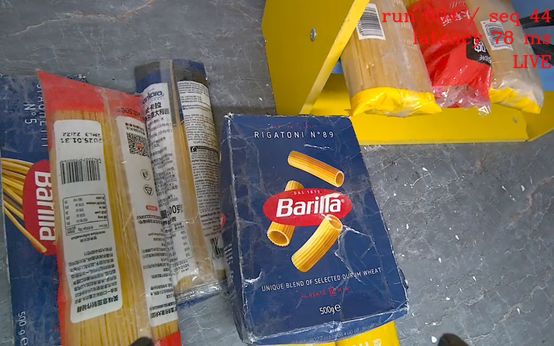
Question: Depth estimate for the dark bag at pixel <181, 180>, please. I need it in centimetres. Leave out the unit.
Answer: 30.1

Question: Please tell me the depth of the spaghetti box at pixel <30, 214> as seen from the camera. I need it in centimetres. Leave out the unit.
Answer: 25.4

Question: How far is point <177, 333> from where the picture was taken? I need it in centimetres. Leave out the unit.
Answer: 25.0

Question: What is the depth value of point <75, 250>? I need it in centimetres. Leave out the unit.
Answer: 23.4

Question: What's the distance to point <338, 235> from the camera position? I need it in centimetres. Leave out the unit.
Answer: 26.1

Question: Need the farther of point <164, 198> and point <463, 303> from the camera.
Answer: point <463, 303>

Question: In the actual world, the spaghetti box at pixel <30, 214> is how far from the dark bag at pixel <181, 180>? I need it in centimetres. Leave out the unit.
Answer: 12.2

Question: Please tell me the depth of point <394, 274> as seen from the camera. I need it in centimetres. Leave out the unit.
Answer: 24.2

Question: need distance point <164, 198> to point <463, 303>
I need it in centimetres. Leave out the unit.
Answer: 39.4

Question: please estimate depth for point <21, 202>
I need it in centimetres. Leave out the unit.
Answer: 25.7

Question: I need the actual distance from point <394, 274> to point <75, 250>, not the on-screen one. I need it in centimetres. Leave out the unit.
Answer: 26.3

